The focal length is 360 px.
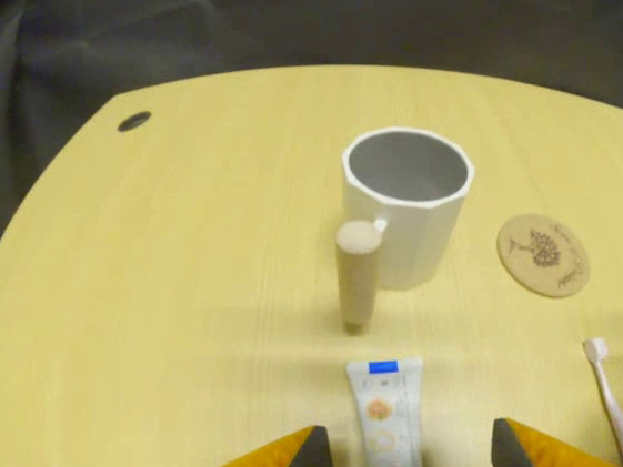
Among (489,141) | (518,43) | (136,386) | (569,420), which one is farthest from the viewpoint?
(518,43)

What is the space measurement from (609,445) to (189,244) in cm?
40.3

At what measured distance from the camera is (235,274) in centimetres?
29.1

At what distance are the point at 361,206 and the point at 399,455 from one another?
0.569 ft

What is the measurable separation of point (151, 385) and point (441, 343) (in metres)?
0.227

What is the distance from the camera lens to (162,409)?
22.1 cm

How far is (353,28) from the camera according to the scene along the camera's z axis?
543 millimetres

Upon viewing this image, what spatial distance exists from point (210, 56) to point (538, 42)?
0.612 meters

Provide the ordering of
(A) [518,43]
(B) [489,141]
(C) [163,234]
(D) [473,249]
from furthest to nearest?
(A) [518,43]
(B) [489,141]
(C) [163,234]
(D) [473,249]

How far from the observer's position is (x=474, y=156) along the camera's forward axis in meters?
0.373

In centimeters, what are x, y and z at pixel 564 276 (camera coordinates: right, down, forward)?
(21.9, 3.7, 25.2)

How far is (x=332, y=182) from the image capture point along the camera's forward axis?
0.354 m

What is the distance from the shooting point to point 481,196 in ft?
1.074

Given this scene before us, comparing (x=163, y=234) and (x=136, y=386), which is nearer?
(x=136, y=386)

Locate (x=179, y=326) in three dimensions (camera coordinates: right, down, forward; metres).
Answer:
(-0.110, 0.078, 0.266)

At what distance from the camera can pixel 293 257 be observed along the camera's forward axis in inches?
11.66

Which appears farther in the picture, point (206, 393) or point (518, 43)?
point (518, 43)

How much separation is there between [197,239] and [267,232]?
68 mm

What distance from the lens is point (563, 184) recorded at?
0.336 metres

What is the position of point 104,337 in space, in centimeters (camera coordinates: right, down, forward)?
(-18.9, 9.0, 26.5)

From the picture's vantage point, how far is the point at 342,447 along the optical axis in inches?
7.48

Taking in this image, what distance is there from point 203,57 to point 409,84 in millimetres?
422

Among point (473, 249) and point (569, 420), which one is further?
point (473, 249)
